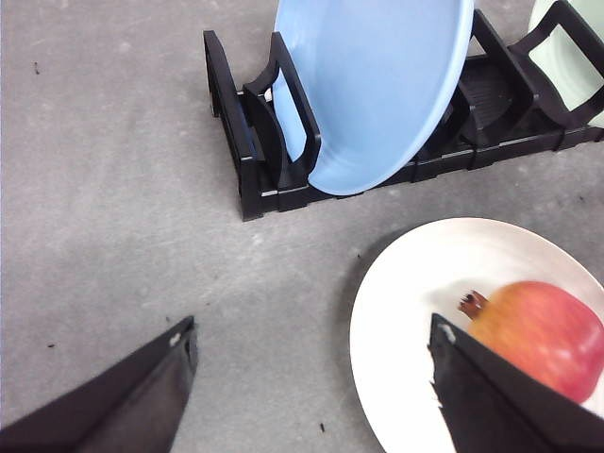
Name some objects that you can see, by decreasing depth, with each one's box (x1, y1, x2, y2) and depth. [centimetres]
- black dish rack: [204, 0, 604, 221]; 40.1 cm
- white plate: [529, 0, 604, 127]; 40.0 cm
- white plate: [350, 218, 604, 453]; 32.7 cm
- light blue plate: [273, 0, 474, 195]; 29.6 cm
- red pomegranate: [459, 281, 604, 403]; 24.6 cm

